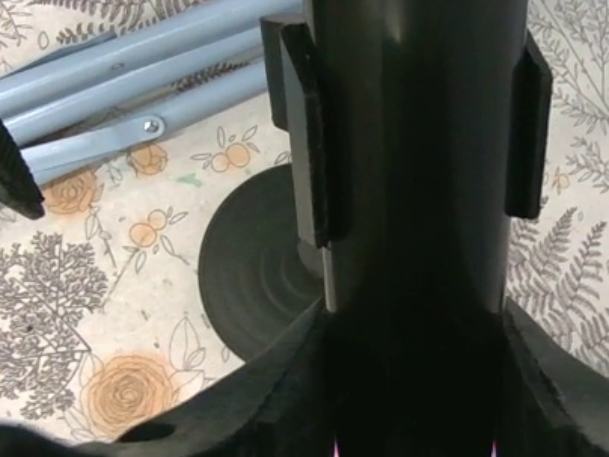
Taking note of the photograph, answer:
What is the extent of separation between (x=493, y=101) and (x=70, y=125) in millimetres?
276

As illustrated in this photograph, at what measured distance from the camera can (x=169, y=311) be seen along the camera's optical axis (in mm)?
333

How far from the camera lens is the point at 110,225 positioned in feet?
1.108

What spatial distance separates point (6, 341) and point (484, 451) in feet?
0.883

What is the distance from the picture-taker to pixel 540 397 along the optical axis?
82 millimetres

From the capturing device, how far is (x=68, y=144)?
314 millimetres

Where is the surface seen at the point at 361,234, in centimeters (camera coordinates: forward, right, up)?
(9.9, 0.9, -0.1)

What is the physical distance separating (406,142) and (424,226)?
0.044ft

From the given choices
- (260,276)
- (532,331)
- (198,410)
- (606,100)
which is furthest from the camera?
(606,100)

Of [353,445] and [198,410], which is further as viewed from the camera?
[353,445]

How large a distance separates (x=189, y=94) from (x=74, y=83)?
5.1cm

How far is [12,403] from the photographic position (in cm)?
32.5

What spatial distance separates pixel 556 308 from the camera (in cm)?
34.1

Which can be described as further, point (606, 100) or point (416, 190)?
point (606, 100)

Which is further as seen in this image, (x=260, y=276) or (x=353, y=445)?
(x=260, y=276)

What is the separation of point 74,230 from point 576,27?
29.6 cm

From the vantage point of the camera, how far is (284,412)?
84mm

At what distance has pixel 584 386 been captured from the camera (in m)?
0.085

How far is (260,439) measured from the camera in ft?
0.243

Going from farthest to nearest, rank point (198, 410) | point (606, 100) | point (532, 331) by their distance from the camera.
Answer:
point (606, 100), point (532, 331), point (198, 410)

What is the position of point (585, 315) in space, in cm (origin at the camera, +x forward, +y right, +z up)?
(34.1, 15.5, -4.9)

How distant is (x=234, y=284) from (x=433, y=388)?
22.6 cm

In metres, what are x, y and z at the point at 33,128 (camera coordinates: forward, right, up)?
(0.310, -0.116, 0.044)
